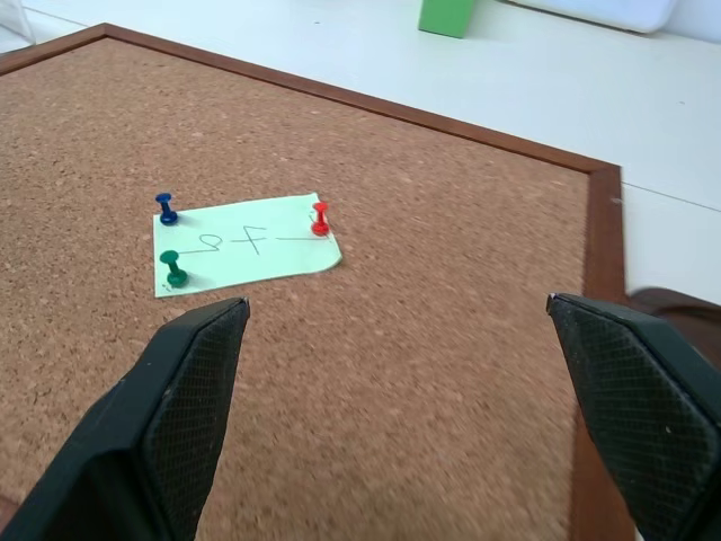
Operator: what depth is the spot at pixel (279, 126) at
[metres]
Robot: 0.265 metres
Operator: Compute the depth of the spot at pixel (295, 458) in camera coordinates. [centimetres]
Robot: 13.1 centimetres
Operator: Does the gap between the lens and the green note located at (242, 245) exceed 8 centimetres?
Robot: Yes
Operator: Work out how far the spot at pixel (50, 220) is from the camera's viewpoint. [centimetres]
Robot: 19.1 centimetres
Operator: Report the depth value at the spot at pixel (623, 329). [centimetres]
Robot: 7.6 centimetres
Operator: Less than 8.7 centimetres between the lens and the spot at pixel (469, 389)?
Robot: No
